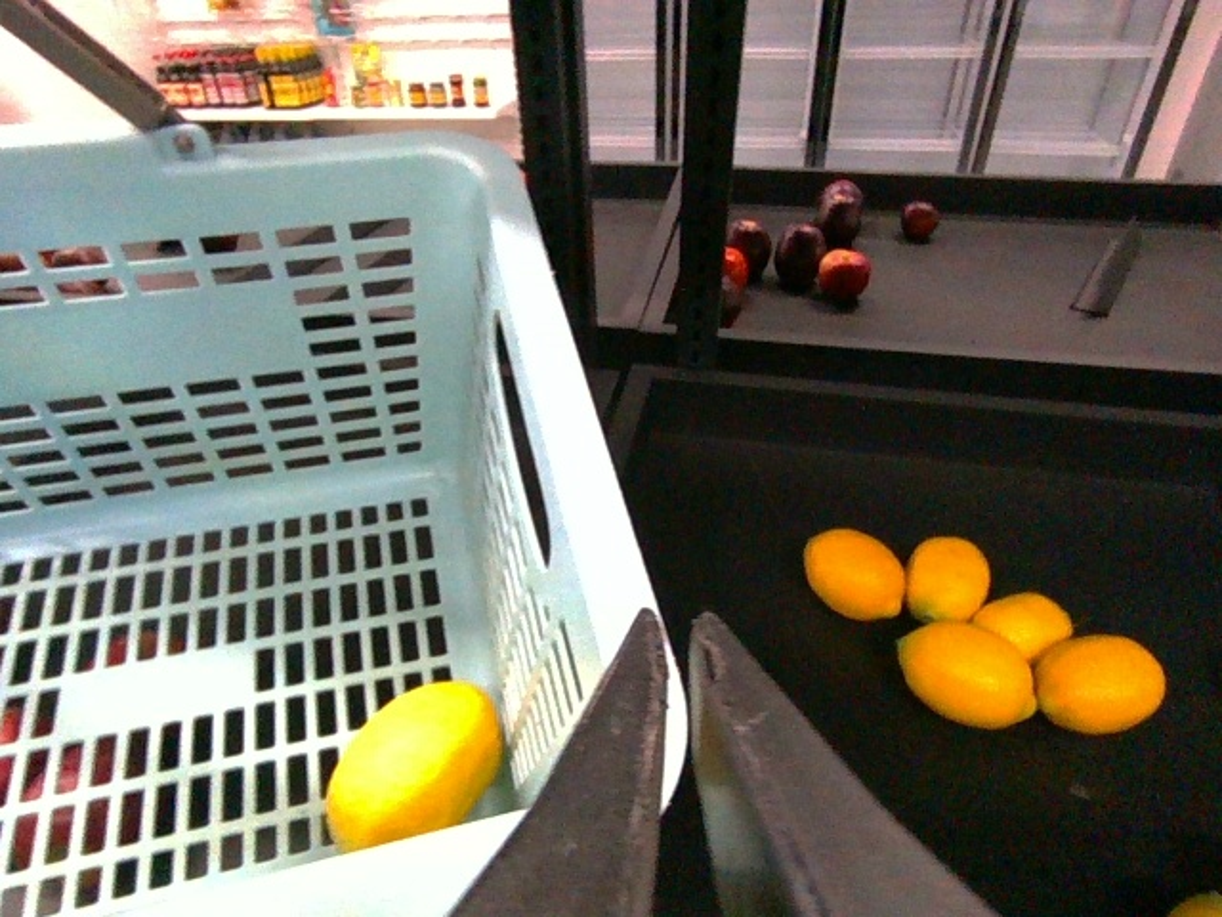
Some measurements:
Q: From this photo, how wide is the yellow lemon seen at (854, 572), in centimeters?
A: 7.6 cm
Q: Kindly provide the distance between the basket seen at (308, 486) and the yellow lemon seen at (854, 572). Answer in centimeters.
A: 42.5 cm
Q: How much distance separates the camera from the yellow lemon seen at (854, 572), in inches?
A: 24.5 in
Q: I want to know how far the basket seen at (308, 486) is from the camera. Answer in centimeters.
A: 42.3 cm
